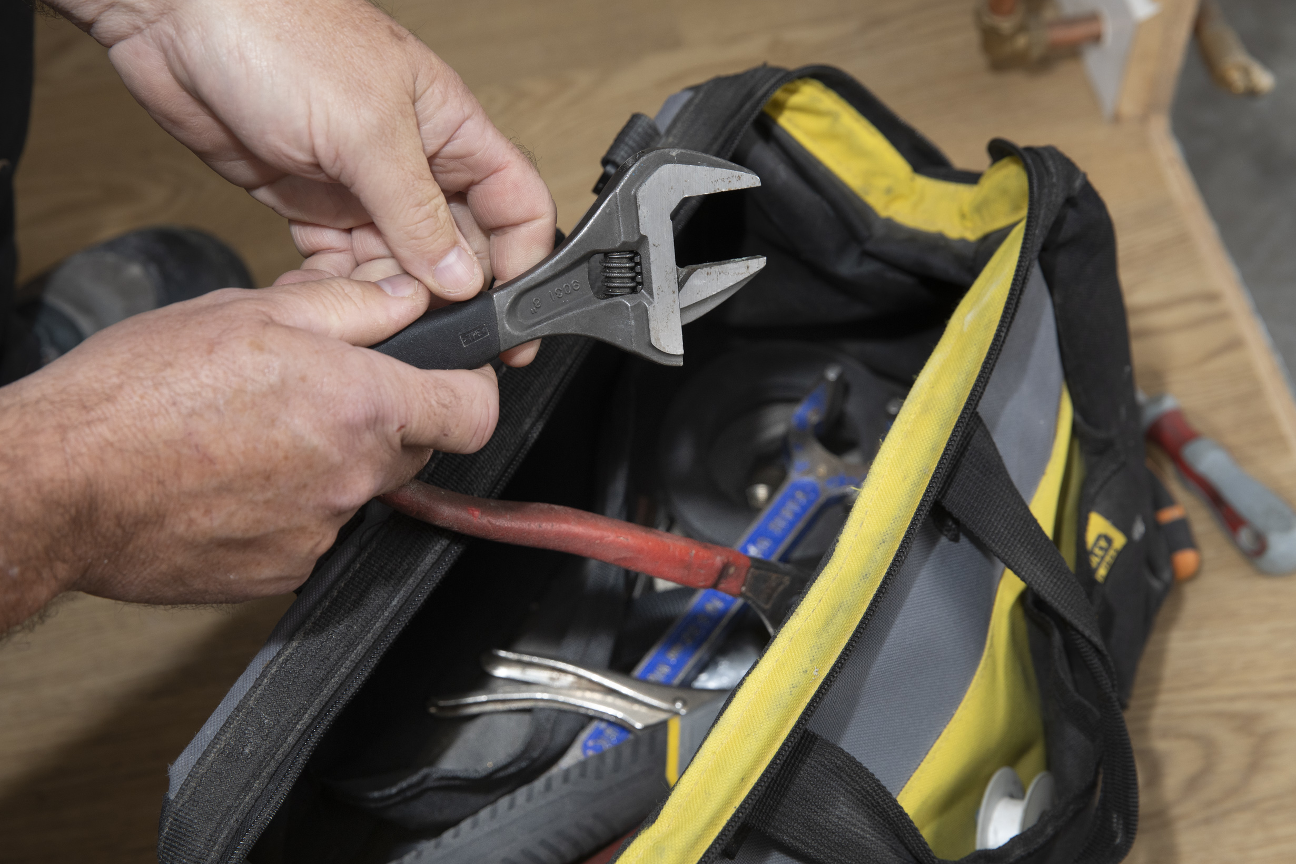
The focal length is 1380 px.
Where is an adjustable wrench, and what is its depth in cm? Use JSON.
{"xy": [599, 277], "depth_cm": 44.3}
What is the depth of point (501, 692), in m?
0.543
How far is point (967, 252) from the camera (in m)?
0.550
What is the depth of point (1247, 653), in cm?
63.8
